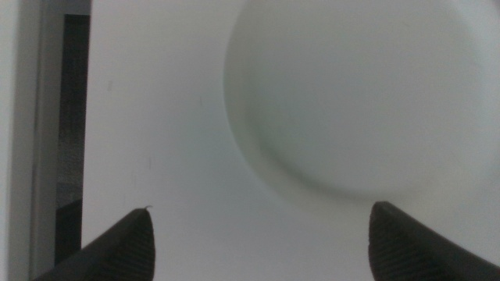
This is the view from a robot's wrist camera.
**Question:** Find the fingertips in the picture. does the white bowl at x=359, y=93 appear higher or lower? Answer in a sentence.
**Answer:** In the picture, the white bowl at x=359, y=93 appears higher than the fingertips.

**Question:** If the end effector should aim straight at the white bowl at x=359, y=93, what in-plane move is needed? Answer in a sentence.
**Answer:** Jog 0.072 m right and 0.015 m up.

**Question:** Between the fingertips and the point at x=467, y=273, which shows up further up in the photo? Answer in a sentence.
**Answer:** The fingertips are further up in the photo.

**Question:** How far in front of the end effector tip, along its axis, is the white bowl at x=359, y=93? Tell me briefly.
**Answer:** 0.139 m more.

